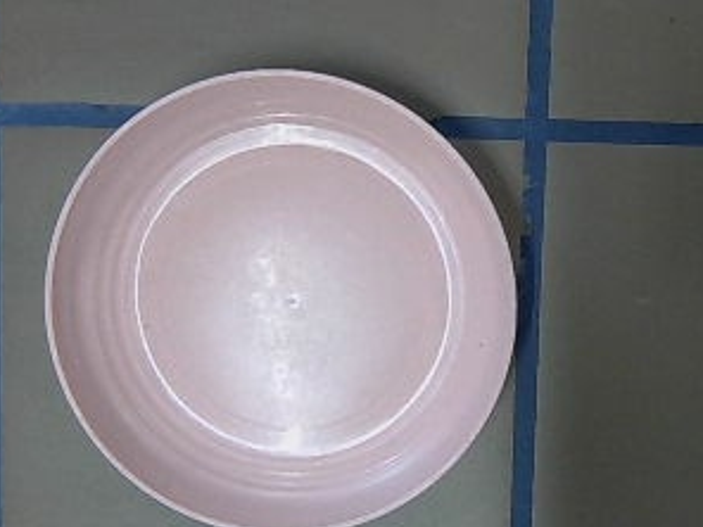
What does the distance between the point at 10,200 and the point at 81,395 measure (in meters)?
0.094

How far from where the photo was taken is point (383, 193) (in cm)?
49.2

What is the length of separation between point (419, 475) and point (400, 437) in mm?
19

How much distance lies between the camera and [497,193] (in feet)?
1.601

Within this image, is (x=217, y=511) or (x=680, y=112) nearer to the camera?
(x=680, y=112)

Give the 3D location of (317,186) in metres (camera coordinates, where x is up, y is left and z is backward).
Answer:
(0.034, 0.015, -0.496)

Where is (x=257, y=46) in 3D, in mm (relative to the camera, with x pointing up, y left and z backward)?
(96, 41, -496)

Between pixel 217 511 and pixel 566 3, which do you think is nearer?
pixel 566 3

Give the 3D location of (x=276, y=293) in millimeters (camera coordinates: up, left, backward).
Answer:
(-13, 33, -505)

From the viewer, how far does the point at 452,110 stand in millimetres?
487

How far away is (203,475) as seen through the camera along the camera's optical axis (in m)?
0.517

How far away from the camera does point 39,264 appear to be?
52.2cm

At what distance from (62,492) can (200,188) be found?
0.511 feet

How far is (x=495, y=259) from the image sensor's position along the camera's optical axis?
48.2 centimetres

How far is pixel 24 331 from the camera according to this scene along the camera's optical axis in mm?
526

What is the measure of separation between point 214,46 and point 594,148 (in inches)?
6.86

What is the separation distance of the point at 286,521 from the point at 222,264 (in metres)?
0.120

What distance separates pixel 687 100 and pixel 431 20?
0.389 feet

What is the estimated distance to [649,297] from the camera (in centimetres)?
48.2

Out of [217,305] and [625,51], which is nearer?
[625,51]

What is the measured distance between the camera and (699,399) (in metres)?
0.484
